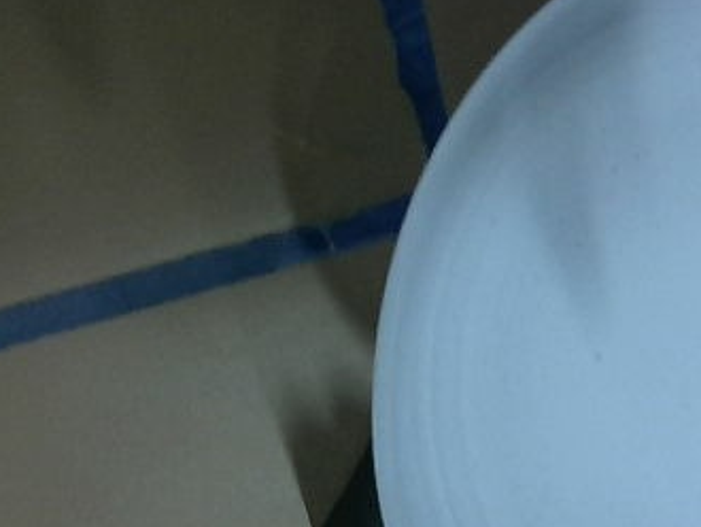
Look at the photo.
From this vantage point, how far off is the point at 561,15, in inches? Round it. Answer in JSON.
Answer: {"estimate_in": 8}
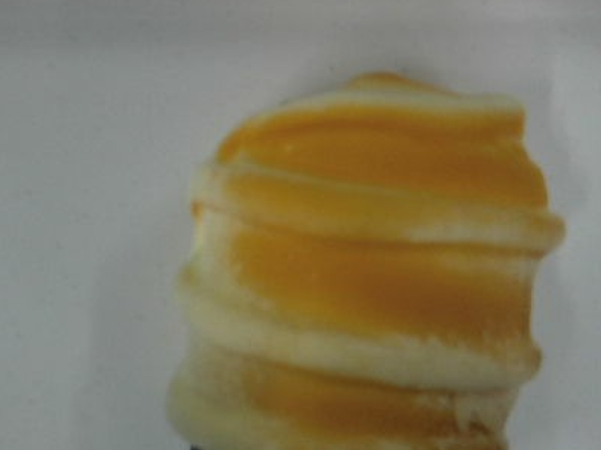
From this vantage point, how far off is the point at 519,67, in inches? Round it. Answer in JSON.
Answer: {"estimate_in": 6}
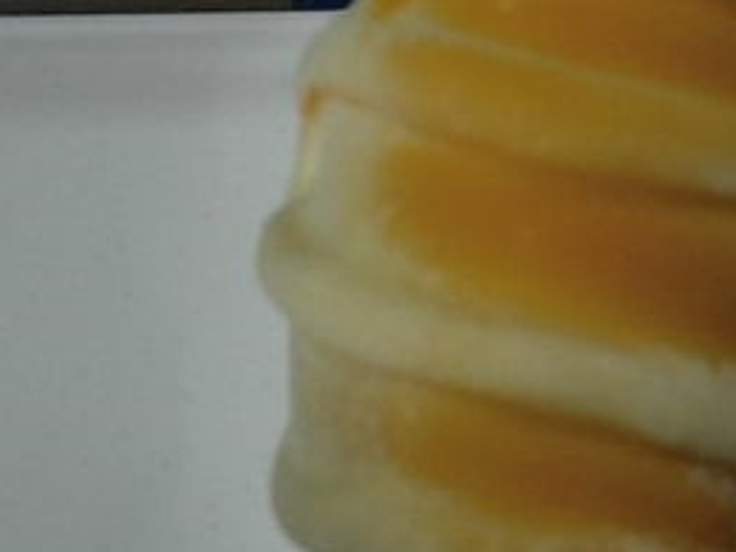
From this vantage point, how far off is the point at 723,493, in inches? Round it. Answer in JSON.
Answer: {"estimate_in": 5}
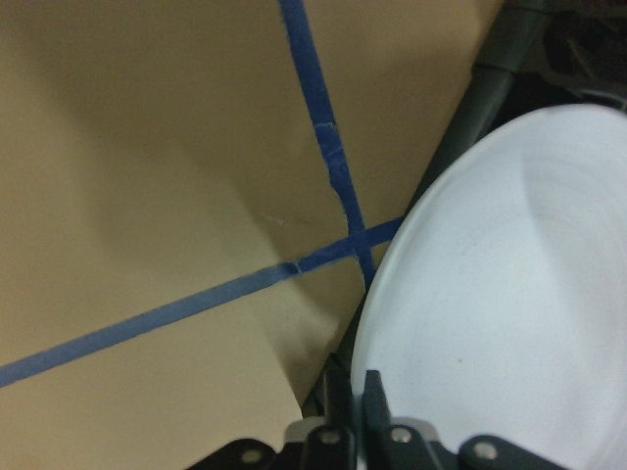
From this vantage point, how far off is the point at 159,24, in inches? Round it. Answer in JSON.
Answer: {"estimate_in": 7}
